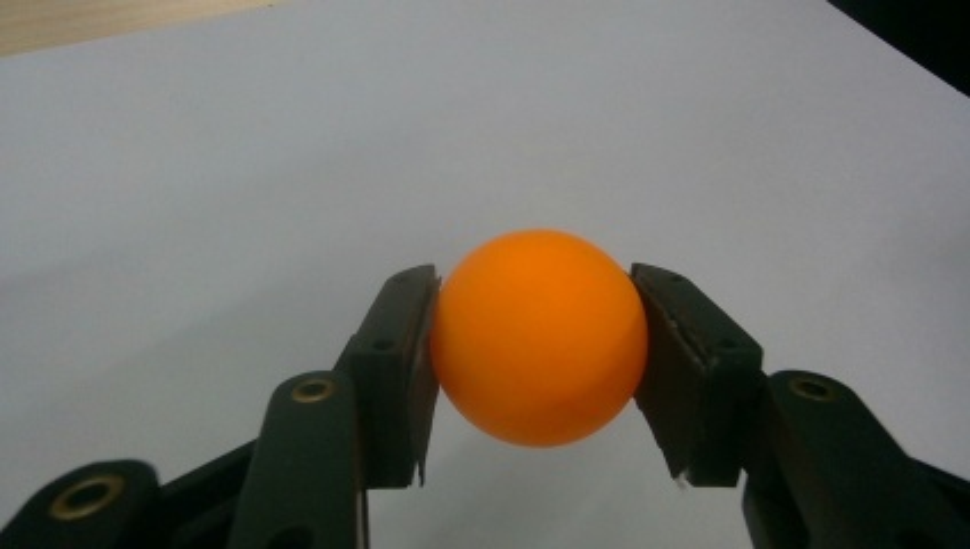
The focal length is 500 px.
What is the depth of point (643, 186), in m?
0.254
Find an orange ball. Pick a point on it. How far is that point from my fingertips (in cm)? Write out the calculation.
Where the fingertips would meet: at (527, 307), depth ≈ 11.4 cm
Orange ball: at (541, 319), depth ≈ 6.8 cm
Forward = object depth - fingertip depth = 6.8 - 11.4 = -4.6 cm
Right of the fingertips ≈ -0.2 cm
Down from the fingertips ≈ -0.1 cm
Straight-line distance = √(forward² + right² + down²) = √((-4.6)² + (-0.2)² + (-0.1)²) = 4.6 cm
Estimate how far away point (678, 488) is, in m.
0.177
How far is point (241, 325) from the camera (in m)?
0.179
